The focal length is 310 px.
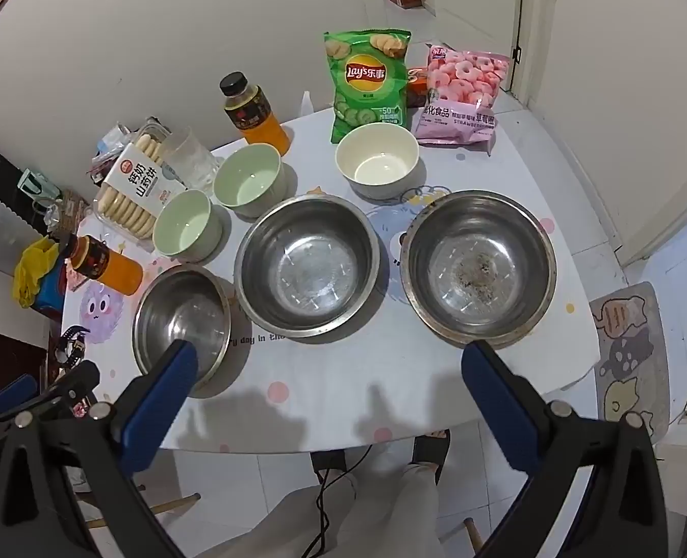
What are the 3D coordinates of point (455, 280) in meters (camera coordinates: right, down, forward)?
(0.139, 0.003, 0.373)

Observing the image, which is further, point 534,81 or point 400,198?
point 534,81

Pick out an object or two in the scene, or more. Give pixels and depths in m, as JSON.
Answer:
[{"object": "dirty steel bowl", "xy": [477, 268], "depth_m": 0.372}]

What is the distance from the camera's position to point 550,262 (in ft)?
0.99

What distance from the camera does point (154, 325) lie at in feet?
1.37

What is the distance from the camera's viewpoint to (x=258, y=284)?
0.40m

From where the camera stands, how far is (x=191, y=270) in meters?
0.40

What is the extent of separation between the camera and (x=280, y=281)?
1.395 feet

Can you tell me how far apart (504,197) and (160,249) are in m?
0.49

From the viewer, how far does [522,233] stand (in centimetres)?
33.8

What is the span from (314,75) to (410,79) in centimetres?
69.9

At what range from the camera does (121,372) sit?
43.6cm

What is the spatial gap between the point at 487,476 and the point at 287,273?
0.96 m

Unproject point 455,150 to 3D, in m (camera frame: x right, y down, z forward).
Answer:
(0.176, -0.195, 0.433)

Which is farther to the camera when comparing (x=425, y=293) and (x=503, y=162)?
(x=503, y=162)

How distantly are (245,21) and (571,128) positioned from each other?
1339 mm

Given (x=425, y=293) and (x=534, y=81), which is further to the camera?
(x=534, y=81)

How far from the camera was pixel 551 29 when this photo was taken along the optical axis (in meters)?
0.73
